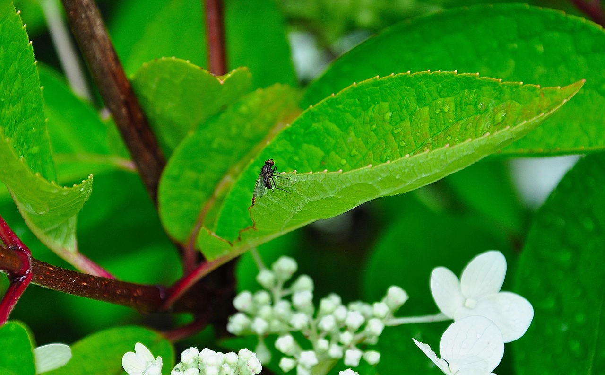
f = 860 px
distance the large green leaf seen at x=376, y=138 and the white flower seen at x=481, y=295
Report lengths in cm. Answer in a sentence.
Taking depth into account, the large green leaf seen at x=376, y=138 and the white flower seen at x=481, y=295 are 4.6 cm apart.
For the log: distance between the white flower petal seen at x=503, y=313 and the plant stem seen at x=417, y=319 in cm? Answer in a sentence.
In the real scene, the white flower petal seen at x=503, y=313 and the plant stem seen at x=417, y=319 are separated by 1.9 cm, point to point.
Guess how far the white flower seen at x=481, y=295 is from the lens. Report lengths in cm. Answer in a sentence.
The white flower seen at x=481, y=295 lies at roughly 18.1 cm from the camera.
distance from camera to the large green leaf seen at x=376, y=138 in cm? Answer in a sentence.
The large green leaf seen at x=376, y=138 sits 15.8 cm from the camera.
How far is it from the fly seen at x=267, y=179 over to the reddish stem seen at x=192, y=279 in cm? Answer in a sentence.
The straight-line distance between the fly seen at x=267, y=179 and the reddish stem seen at x=192, y=279 is 3.1 cm.
